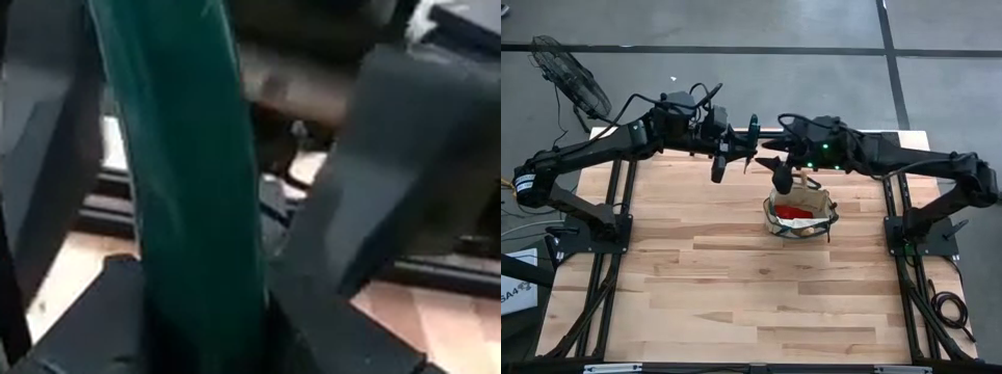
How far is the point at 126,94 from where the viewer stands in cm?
8.3

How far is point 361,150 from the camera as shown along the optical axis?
0.149 m

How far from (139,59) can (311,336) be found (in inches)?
1.32

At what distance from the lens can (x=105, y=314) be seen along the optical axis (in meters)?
0.085

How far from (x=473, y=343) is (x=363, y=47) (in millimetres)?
564

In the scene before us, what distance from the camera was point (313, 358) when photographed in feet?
0.252

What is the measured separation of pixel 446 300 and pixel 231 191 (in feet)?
2.182

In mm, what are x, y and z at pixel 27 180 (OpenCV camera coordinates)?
(-43, -1, 147)

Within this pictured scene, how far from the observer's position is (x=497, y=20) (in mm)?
2023

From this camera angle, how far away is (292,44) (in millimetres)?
170

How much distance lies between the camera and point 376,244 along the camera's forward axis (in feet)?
0.482

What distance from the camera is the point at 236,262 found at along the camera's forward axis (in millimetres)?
89

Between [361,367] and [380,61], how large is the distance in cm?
8.3

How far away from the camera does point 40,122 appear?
152 mm

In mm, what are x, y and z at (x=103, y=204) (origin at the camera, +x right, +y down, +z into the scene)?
(-131, 15, 682)

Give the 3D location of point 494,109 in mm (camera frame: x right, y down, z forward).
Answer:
(41, -13, 143)
